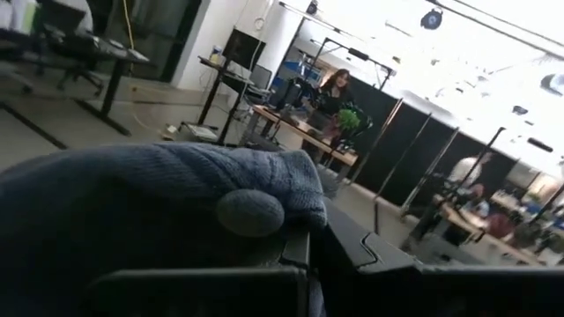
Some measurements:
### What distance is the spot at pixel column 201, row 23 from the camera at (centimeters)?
About 510.3 cm.

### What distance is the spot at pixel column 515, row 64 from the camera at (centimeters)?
About 392.9 cm.

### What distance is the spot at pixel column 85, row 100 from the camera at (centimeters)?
About 325.2 cm.

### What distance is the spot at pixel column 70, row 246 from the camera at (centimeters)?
About 8.0 cm.

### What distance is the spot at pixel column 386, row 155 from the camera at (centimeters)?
About 503.5 cm.

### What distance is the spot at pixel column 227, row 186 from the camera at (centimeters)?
About 8.7 cm.

